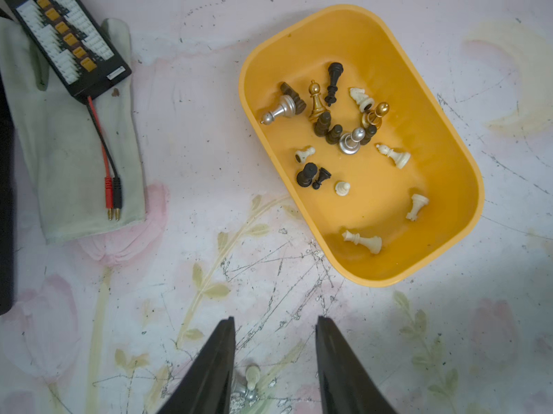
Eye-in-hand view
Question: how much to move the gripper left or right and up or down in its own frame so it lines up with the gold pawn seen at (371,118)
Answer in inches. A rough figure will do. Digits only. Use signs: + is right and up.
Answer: 4, 2

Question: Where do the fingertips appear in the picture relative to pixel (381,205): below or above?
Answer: below

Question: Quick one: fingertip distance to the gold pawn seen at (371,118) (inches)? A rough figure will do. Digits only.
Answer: 10

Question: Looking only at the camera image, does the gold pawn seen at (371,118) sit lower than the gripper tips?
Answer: no

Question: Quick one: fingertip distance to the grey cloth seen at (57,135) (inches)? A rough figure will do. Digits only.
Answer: 12

